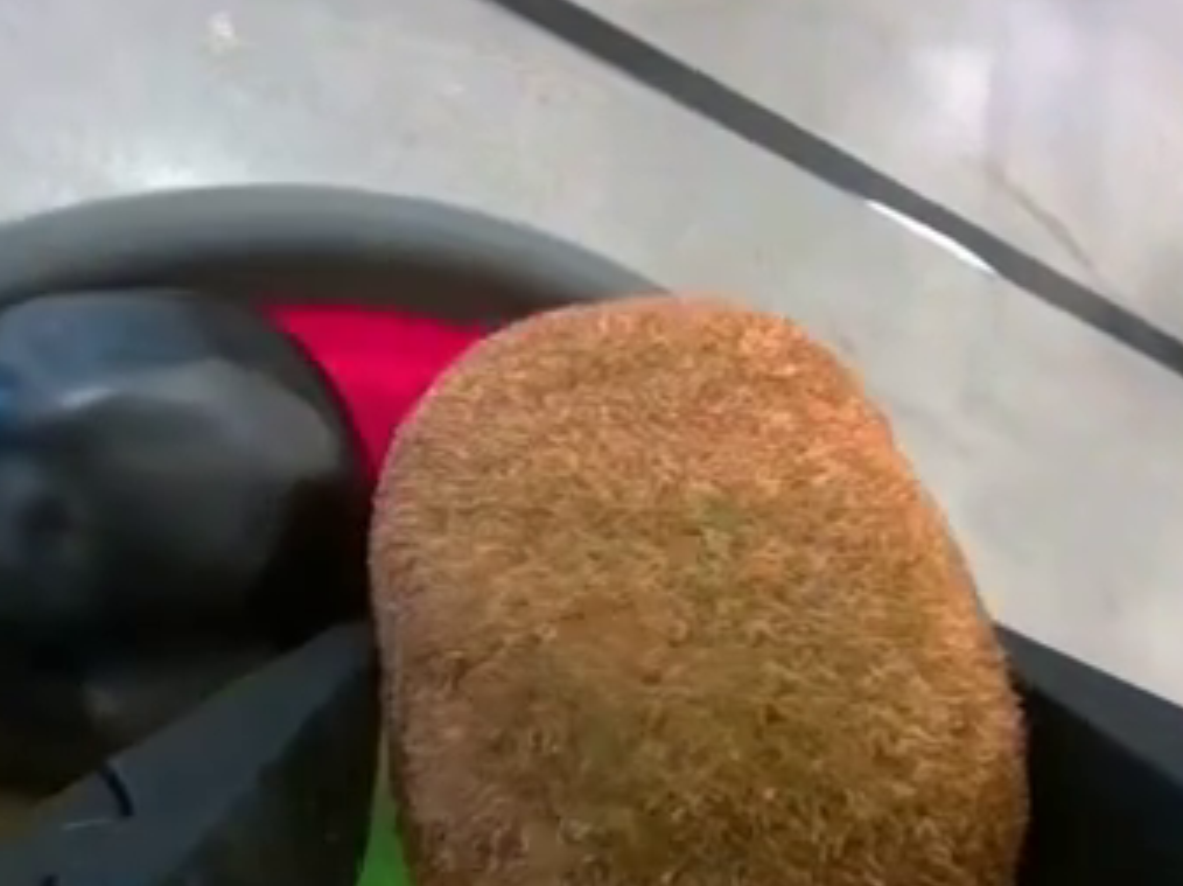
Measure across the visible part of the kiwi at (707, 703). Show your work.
Physical span ≈ 4.8 cm
Endpoints: (391, 752), (999, 659)
Apparent span = sqrt((999 - 391)^2 + (752 - 659)^2) = 615 px
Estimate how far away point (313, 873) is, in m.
0.086
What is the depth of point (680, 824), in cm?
7.9
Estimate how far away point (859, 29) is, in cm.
193.5
